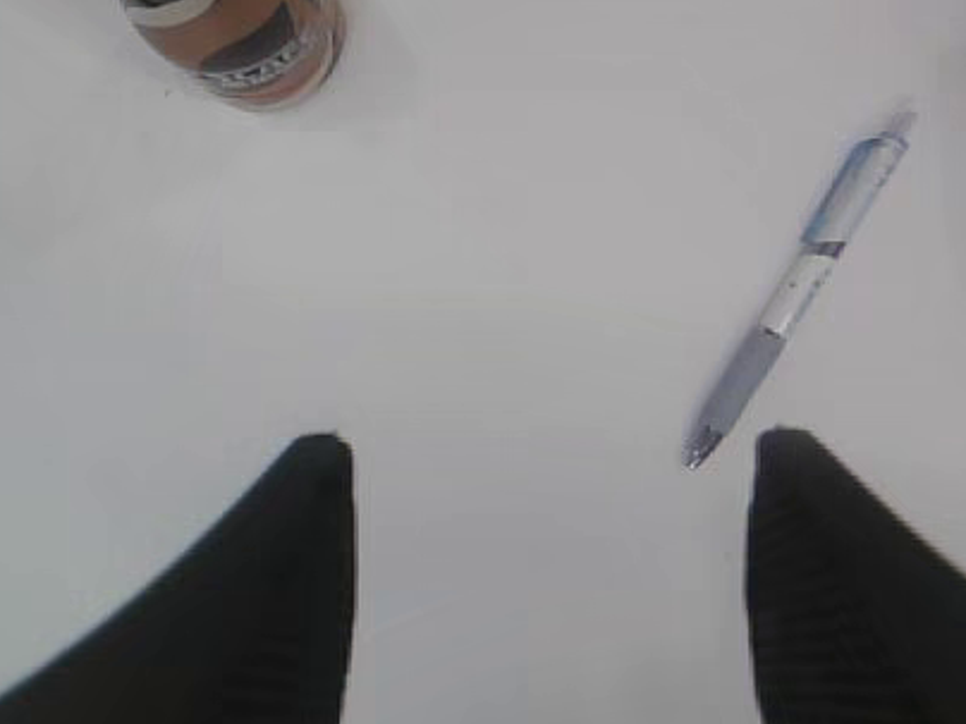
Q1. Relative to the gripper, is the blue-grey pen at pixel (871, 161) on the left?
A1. nope

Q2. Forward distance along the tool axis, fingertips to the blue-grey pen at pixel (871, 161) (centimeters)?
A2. 29.7 cm

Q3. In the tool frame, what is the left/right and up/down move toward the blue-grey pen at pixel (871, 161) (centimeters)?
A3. right by 11.7 cm / down by 6.2 cm

